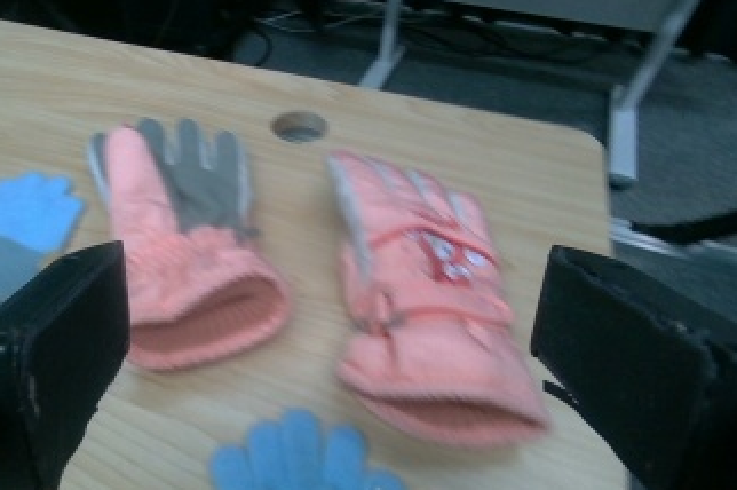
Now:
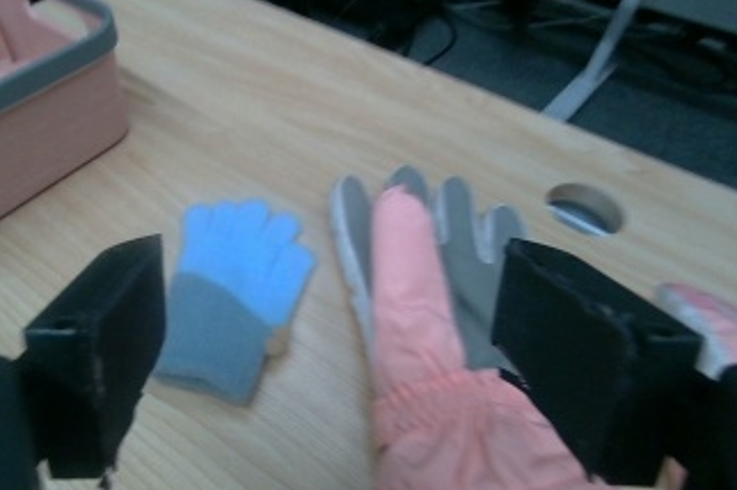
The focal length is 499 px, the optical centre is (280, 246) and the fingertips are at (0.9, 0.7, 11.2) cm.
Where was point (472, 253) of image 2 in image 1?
[197, 165]
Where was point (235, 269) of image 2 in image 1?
[12, 222]
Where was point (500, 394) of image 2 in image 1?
[201, 243]
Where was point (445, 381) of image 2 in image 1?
[163, 243]
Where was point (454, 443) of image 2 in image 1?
[164, 277]
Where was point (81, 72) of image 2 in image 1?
out of view
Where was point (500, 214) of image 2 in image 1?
[221, 138]
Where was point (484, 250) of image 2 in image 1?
[208, 162]
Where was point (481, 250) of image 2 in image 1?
[205, 163]
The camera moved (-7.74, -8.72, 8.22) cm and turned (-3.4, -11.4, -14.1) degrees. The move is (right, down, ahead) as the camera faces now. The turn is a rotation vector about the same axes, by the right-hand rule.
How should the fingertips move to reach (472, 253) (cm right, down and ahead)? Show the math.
Match in image 1: (197, 165)
Lens distortion: small
Corrected for the turn = (197, 165) rotated by (3.4, 11.4, 14.1) degrees = (322, 130)
Shift in x = 322 - 472 = -150 px
Pixels from centre = 322 - 280 = 42 px
Depth = (focal length × move right - pixels from centre × move ahead) / shift = (499 × (-7.74) - 42 × 8.22) / (-150) = (-3862.26 - 345.24) / (-150) = -4207.5 / (-150) = 28.1 cm
Right of the camera = (x - centre x) × depth / focal length = (472 - 280) × 28.1 / 499 = 10.8 cm
Down from the camera = (y - centre y) × depth / focal length = (253 - 246) × 28.1 / 499 = 0.4 cm
Offset = (right, down, depth) - fingertips = (10.8, 0.4, 28.1) - (0.9, 0.7, 11.2) = (9.9, -0.3, 16.9) cm
If I closed now, would that point be between the fingertips? no
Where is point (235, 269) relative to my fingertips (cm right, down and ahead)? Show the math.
Match in image 1: (12, 222)
Lens distortion: small
Corrected for the turn = (12, 222) rotated by (3.4, 11.4, 14.1) degrees = (143, 147)
Shift in y = 147 - 269 = -122 px
Pixels from centre = 147 - 246 = -99 px
Depth = (focal length × move down - pixels from centre × move ahead) / shift = (499 × (-8.72) - (-99) × 8.22) / (-122) = (-4351.28 - (-813.78)) / (-122) = -3537.5 / (-122) = 29.0 cm
Right of the camera = (x - centre x) × depth / focal length = (235 - 280) × 29.0 / 499 = -2.6 cm
Down from the camera = (y - centre y) × depth / focal length = (269 - 246) × 29.0 / 499 = 1.3 cm
Offset = (right, down, depth) - fingertips = (-2.6, 1.3, 29.0) - (0.9, 0.7, 11.2) = (-3.5, 0.6, 17.8) cm
If I closed now, would that point be between the fingertips? no
